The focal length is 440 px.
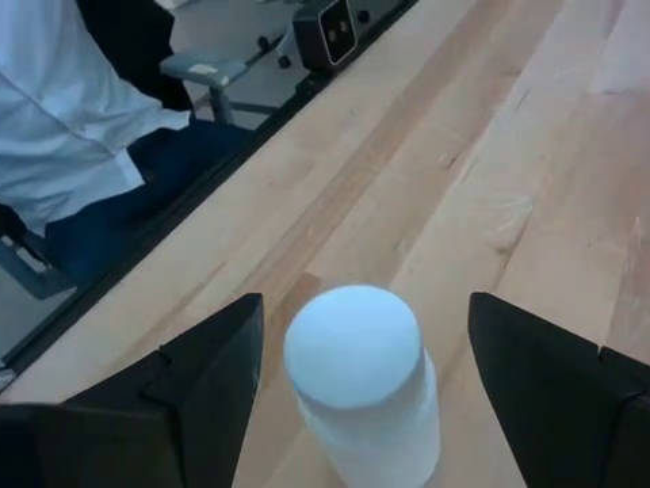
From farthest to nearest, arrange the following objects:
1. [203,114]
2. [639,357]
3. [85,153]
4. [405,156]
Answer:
[203,114], [85,153], [405,156], [639,357]

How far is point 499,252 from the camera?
207 mm

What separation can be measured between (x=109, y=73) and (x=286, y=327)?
790mm

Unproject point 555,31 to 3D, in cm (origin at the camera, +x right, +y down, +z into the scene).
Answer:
(18.6, -17.1, 34.7)

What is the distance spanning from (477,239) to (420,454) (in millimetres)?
114

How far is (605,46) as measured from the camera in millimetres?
315

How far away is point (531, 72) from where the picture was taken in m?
0.311

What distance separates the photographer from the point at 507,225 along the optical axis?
0.217 m

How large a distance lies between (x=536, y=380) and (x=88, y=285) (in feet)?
0.802

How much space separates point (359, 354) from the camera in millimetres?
108

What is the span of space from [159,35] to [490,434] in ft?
3.978

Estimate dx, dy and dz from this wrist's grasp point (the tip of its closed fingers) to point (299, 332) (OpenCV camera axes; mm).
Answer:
(-19, 5, 6)

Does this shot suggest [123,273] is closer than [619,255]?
No

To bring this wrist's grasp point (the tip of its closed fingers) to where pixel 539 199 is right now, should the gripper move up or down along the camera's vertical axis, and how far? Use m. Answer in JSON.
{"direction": "up", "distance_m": 0.041}

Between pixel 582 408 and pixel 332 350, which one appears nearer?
pixel 582 408

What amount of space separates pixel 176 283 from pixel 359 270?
0.326 ft

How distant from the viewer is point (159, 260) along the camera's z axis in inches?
9.98

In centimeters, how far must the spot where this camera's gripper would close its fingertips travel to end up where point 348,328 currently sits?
0.9

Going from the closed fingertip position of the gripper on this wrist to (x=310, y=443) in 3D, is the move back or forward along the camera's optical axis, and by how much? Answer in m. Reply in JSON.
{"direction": "forward", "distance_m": 0.055}

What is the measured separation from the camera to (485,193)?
23.7 centimetres

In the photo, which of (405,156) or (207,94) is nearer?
(405,156)

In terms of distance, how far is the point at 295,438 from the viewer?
167 millimetres

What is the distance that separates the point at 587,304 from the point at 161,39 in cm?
119.7

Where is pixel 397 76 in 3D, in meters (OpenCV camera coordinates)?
(0.058, -0.133, 0.348)

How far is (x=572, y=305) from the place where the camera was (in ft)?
0.590

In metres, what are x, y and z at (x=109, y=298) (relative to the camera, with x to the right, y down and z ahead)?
(-0.117, 0.030, 0.241)

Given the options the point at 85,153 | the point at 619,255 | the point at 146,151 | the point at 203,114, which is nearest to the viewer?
the point at 619,255
